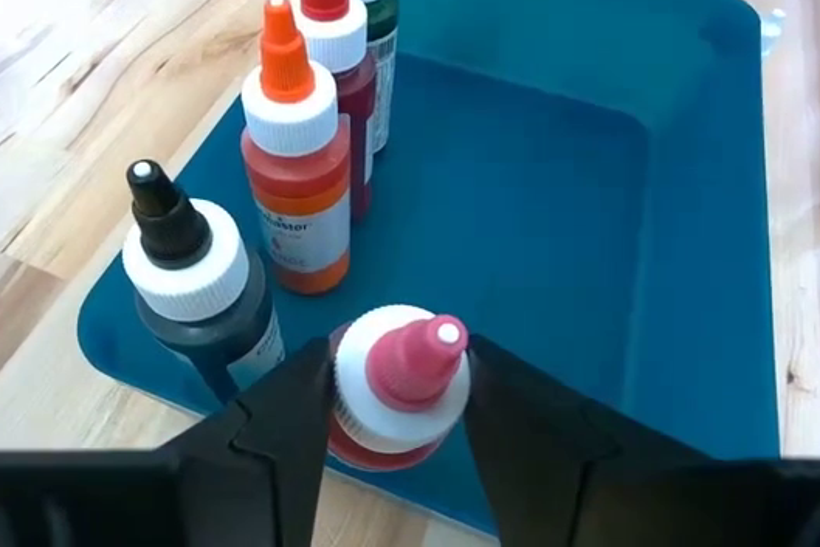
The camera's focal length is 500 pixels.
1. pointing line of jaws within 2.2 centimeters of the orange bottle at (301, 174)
no
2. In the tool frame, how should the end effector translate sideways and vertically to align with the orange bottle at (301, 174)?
left 2.6 centimeters, up 3.2 centimeters
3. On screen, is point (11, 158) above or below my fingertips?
above
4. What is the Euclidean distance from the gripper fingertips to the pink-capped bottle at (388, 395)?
about 1.9 centimeters
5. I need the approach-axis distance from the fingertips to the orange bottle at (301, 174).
about 5.6 centimeters
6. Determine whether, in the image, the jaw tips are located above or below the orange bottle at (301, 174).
below
